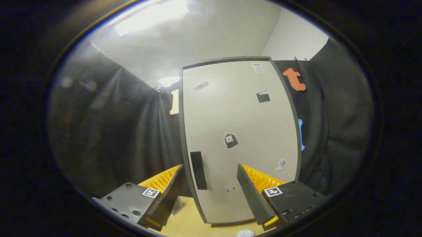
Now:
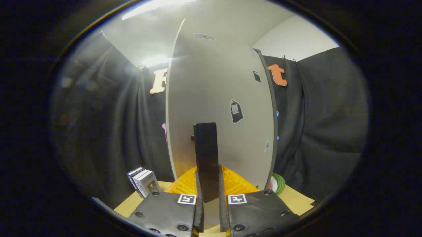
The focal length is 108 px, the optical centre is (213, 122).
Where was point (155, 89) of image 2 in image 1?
[174, 110]
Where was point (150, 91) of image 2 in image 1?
[170, 112]
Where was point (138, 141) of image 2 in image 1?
[162, 159]
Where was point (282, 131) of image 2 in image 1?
[308, 140]
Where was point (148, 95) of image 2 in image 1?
[168, 116]
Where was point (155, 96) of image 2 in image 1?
[175, 116]
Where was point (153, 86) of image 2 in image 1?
[172, 107]
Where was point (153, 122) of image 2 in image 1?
[176, 142]
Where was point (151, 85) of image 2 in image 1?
[170, 106]
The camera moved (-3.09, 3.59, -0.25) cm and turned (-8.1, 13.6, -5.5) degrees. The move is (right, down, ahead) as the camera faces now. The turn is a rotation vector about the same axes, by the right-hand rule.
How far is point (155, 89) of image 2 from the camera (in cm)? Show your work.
In image 1: (174, 110)
Lens distortion: too large to triangulate
Depth by eye ≈ 84.7 cm
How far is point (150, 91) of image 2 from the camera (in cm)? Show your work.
In image 1: (170, 112)
Lens distortion: too large to triangulate
Depth by eye ≈ 85.4 cm
